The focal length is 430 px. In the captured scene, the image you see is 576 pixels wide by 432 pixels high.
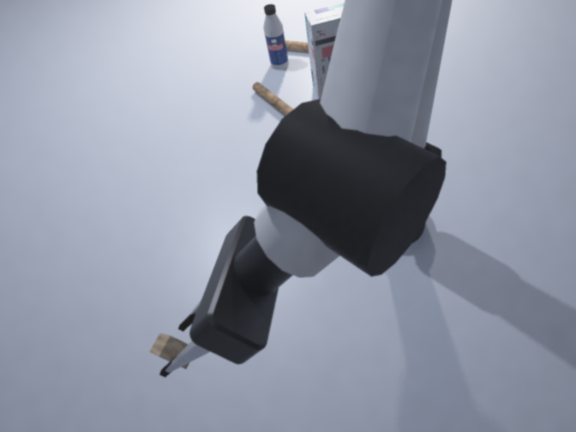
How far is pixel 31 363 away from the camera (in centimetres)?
77.2

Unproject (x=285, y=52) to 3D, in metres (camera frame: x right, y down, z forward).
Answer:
(-0.007, -0.437, 1.146)

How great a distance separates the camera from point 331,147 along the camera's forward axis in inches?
10.17

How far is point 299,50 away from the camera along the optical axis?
1.204 metres

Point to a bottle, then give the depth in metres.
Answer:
(275, 39), 1.103 metres

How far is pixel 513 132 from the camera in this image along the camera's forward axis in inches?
36.51

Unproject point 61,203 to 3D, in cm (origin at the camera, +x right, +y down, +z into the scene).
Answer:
(-51.3, -2.8, 99.3)

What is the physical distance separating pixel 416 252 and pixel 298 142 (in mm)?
581

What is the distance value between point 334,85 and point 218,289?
0.576ft

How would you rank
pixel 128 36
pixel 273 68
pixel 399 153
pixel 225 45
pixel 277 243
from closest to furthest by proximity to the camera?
pixel 399 153 < pixel 277 243 < pixel 273 68 < pixel 225 45 < pixel 128 36

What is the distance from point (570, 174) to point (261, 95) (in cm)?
72.7

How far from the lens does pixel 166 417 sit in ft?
2.242

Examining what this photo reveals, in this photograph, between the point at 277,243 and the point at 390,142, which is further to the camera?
the point at 277,243

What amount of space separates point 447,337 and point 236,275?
478 mm

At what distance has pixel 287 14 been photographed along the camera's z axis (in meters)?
1.342

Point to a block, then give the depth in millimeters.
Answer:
(168, 347), 435 millimeters

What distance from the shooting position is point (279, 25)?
1084 mm

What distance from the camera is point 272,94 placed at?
1.078 metres
